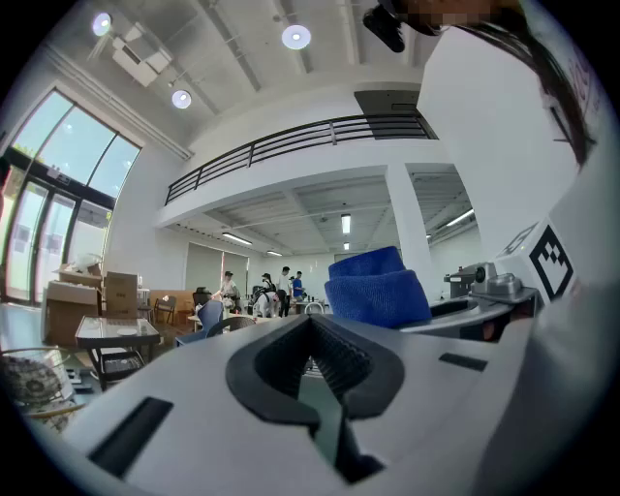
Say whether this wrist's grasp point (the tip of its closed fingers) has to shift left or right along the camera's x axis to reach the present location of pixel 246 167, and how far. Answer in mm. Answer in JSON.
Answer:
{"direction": "left", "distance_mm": 1139}

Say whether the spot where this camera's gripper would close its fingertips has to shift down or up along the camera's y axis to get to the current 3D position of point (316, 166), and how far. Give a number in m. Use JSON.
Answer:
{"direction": "up", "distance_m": 1.085}

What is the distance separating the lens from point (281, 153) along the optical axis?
219.7 cm

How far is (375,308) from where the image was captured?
4.41 inches

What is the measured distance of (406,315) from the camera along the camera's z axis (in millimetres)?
111

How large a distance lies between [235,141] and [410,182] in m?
3.545

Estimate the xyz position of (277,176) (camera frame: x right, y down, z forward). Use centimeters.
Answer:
(-42.5, -95.1, 187.5)

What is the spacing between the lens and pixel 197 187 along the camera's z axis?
270.2 centimetres

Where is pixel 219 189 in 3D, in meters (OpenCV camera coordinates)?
(-1.510, -0.959, 2.164)

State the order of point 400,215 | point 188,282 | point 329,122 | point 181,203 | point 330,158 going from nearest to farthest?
1. point 400,215
2. point 330,158
3. point 329,122
4. point 181,203
5. point 188,282

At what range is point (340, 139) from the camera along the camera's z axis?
1.959 m

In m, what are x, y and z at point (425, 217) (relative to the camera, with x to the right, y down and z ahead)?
(3.362, -0.814, 3.491)

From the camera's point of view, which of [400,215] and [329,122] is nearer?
[400,215]

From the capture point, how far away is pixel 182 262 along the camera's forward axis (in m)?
3.632

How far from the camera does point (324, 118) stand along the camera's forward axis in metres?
2.117

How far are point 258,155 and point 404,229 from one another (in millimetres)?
2627

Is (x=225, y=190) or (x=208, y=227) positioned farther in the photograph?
(x=208, y=227)

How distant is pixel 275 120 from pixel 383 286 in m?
3.555

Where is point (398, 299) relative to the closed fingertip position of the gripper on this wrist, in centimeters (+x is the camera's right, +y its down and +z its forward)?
(7.2, -0.5, 0.3)

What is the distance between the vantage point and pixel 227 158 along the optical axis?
257.4cm

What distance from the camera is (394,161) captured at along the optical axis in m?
1.491

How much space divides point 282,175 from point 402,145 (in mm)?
1659

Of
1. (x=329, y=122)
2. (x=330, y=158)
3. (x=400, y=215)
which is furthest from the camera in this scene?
(x=329, y=122)

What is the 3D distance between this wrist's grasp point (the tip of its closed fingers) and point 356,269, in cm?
5.6

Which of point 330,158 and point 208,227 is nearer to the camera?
point 330,158

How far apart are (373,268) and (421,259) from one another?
1549 mm

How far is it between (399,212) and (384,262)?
1658 mm
